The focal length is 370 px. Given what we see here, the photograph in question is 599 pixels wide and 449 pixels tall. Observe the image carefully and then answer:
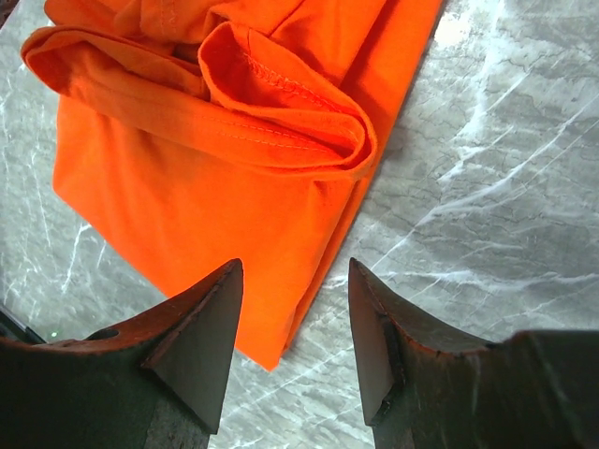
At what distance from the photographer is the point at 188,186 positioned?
21.8 centimetres

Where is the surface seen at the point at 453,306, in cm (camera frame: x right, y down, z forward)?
(7.1, 4.1, 17.8)

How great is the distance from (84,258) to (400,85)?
0.316 meters

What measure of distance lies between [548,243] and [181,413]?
0.148 metres

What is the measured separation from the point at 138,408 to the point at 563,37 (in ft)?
0.537

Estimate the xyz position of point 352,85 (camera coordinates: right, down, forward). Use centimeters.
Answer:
(1.9, -5.8, 15.6)

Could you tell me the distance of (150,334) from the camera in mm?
74

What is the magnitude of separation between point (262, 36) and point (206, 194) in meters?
0.099

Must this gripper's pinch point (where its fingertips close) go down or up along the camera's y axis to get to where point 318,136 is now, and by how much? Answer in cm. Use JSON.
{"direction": "up", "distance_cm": 5.5}

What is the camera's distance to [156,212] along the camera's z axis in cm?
23.7

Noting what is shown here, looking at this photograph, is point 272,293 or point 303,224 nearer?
point 303,224

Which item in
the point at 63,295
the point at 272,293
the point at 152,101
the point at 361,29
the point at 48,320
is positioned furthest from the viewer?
the point at 48,320

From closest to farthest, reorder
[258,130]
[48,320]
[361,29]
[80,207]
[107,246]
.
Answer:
[361,29]
[258,130]
[80,207]
[107,246]
[48,320]

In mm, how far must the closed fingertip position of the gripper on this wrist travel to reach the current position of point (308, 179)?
48

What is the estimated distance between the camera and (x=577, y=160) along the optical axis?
135mm

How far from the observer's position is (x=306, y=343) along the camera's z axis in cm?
23.5

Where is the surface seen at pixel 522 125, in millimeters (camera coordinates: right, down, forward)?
(83, -37, 140)

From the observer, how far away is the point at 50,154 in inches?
11.89

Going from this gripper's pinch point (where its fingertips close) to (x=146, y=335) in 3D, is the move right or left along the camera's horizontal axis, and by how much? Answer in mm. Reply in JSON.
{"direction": "left", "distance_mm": 27}

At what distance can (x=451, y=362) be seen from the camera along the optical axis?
44 mm

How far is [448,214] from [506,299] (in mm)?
47

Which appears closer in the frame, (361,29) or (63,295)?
(361,29)

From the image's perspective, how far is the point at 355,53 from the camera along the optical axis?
0.472 feet

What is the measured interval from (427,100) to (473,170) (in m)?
0.035

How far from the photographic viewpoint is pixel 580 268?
0.147 meters

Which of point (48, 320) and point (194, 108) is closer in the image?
point (194, 108)

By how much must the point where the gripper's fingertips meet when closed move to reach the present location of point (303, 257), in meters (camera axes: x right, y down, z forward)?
(0.004, 0.000, 0.046)
